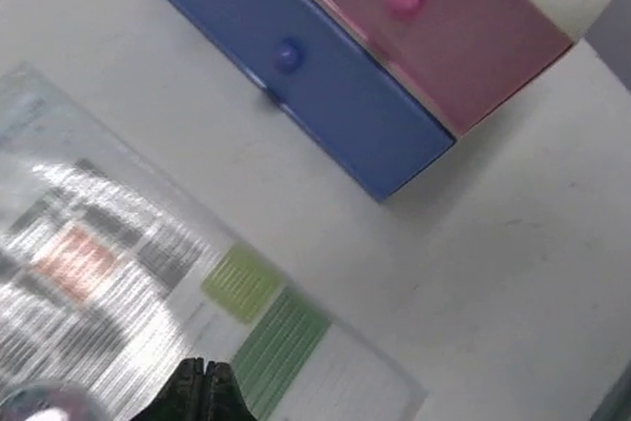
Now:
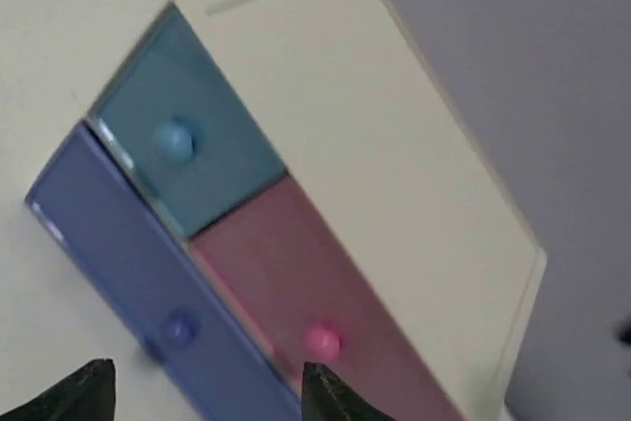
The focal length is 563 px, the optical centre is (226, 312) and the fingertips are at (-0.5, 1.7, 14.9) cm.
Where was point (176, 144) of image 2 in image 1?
out of view
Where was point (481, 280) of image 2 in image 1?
out of view
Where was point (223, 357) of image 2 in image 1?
[329, 68]
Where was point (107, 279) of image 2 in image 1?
[224, 31]
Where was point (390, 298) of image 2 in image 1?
out of view
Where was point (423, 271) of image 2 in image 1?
out of view
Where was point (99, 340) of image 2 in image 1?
[223, 92]
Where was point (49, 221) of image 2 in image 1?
out of view
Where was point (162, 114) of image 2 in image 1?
out of view
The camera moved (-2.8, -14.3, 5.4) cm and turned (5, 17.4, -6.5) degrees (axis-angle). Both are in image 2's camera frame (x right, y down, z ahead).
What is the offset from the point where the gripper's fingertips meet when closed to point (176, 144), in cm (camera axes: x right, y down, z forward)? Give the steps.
Same point in image 1: out of view, so can't triangulate
Depth by eye ≈ 23.6 cm
Right of the camera = (x − centre x) × depth / focal length = (176 − 226) × 23.6 / 563 = -2.1 cm
Down from the camera = (y − centre y) × depth / focal length = (144 − 312) × 23.6 / 563 = -7.0 cm
Offset = (right, down, depth) − fingertips = (-2.1, -7.0, 23.6) − (-0.5, 1.7, 14.9) = (-1.6, -8.7, 8.7) cm
Between the fingers? no
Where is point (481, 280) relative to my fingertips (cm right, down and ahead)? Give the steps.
Same point in image 1: out of view, so can't triangulate
Depth by eye ≈ 29.6 cm
Right of the camera ≈ 13.6 cm
Down from the camera ≈ -1.7 cm
Offset = (right, down, depth) − fingertips = (13.6, -1.7, 29.6) − (-0.5, 1.7, 14.9) = (14.1, -3.4, 14.7) cm
Between the fingers? no
